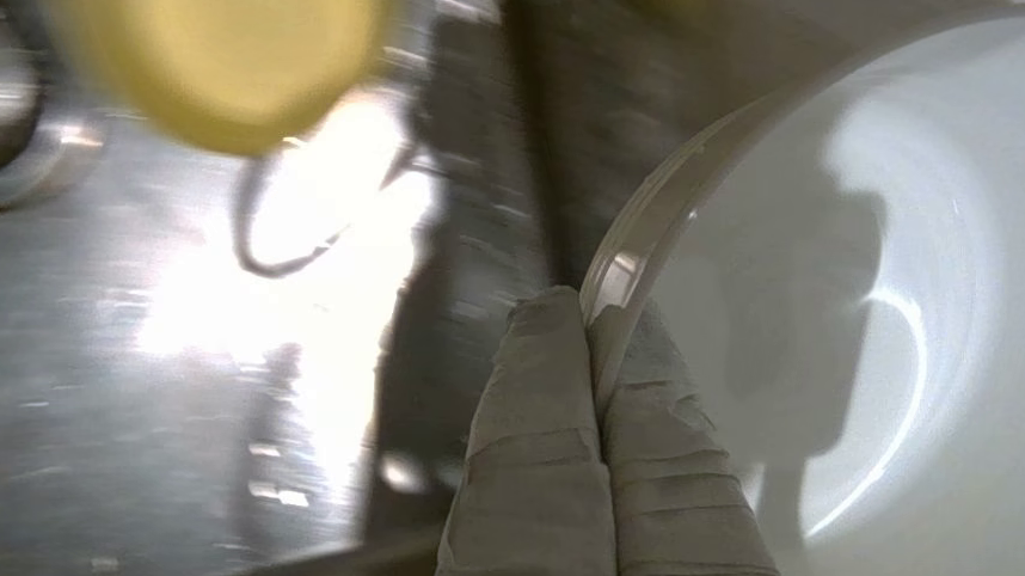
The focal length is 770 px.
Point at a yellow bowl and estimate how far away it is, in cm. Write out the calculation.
Pixel: (215, 34)
Opposite edges: (65, 43), (385, 43)
Size in pixels = 385 − 65 = 320 px
True size ≈ 13.7 cm
Distance = focal length × true size ÷ size in pixels = 770 × 13.7 ÷ 320 = 33.0 cm
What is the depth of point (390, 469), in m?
0.397
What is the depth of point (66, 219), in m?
0.351
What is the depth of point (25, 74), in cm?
33.2
